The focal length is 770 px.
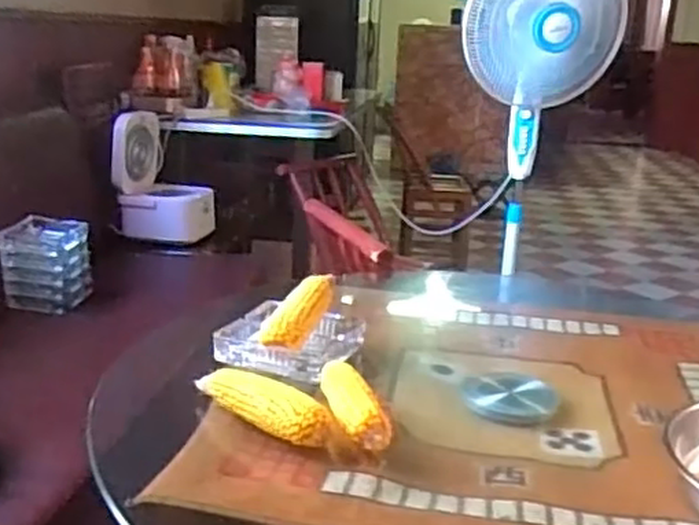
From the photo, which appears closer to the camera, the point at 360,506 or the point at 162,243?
the point at 360,506

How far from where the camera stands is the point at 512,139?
2.409m

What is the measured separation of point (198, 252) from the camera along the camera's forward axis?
6.887 ft

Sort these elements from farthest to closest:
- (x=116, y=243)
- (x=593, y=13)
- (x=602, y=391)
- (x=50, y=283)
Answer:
(x=593, y=13)
(x=116, y=243)
(x=50, y=283)
(x=602, y=391)

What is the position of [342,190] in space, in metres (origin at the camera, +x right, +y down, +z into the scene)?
(-0.024, -0.241, 2.573)

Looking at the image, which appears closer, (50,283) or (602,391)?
(602,391)

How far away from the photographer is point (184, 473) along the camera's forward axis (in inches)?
28.42

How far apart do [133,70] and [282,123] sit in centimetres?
50.2

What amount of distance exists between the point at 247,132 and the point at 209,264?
2.087 ft

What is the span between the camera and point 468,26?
7.155ft

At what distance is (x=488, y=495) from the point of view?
2.388 feet

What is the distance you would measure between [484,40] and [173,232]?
3.351 feet

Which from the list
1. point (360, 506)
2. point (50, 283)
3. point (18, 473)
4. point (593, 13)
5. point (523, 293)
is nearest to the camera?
point (360, 506)

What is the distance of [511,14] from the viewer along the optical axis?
218.1 cm

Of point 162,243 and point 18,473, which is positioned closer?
point 18,473

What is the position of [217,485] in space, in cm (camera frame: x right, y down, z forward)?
(-12.2, 20.7, 70.7)

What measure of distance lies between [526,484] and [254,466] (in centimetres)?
26.6

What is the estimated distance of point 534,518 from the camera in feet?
2.268

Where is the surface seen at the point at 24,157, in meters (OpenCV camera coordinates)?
(-0.776, -0.251, 1.796)

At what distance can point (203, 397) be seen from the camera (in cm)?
86.3

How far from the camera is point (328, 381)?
0.837 meters

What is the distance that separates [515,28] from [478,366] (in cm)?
146.4

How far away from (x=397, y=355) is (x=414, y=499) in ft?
1.028
